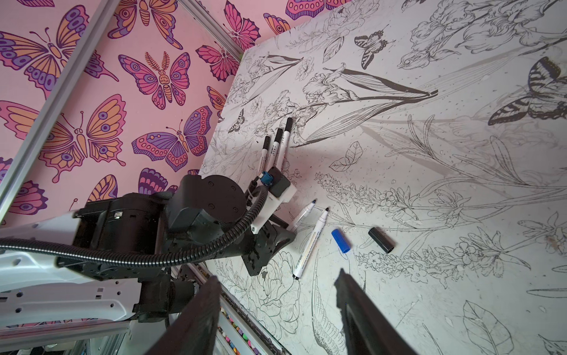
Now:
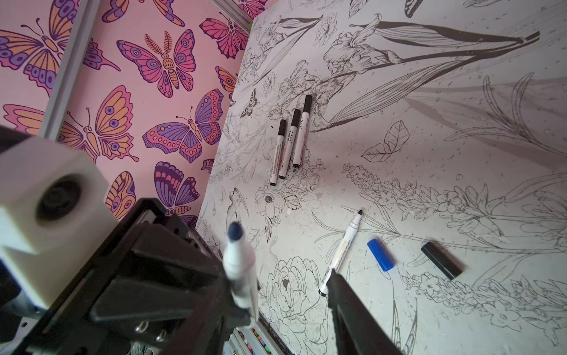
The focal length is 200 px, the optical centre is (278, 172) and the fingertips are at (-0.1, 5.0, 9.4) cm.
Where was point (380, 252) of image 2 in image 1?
[341, 239]
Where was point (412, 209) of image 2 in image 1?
[363, 205]
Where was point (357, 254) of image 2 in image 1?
[324, 243]
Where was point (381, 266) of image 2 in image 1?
[341, 249]
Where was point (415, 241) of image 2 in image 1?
[365, 229]
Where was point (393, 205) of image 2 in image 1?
[351, 203]
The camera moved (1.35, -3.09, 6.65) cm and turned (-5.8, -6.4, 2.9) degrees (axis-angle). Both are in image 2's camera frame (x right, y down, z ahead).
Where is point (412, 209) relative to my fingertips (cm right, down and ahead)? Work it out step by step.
Match in image 1: (363, 205)
Lens distortion: small
Corrected for the turn = (363, 205) rotated by (5.8, 6.4, -2.9) degrees = (391, 181)
Parallax in y = 181 - 209 = -28 px
Pixels from centre = 181 - 172 = 9 px
Depth = (focal length · move down - pixels from centre · move ahead) / parallax = (200 · (-3.09) - 9 · 6.65) / (-28) = (-618 - 59.85) / (-28) = -677.85 / (-28) = 24.2 cm
Right of the camera ≈ 16.3 cm
Down from the camera ≈ 4.2 cm
From the fingertips = (right, down, depth) - fingertips = (16.3, 4.2, 24.2) - (-0.1, 5.0, 9.4) = (16.4, -0.8, 14.8) cm
Between the fingers? no
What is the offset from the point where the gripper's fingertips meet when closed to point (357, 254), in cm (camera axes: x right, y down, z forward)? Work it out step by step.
Match in image 1: (324, 243)
Lens distortion: small
Corrected for the turn = (324, 243) rotated by (5.8, 6.4, -2.9) degrees = (350, 220)
Parallax in y = 220 - 254 = -34 px
Pixels from centre = 220 - 172 = 48 px
Depth = (focal length · move down - pixels from centre · move ahead) / parallax = (200 · (-3.09) - 48 · 6.65) / (-34) = (-618 - 319.2) / (-34) = -937.2 / (-34) = 27.6 cm
Right of the camera ≈ 11.0 cm
Down from the camera ≈ 10.6 cm
From the fingertips = (right, down, depth) - fingertips = (11.0, 10.6, 27.6) - (-0.1, 5.0, 9.4) = (11.1, 5.6, 18.2) cm
Between the fingers? no
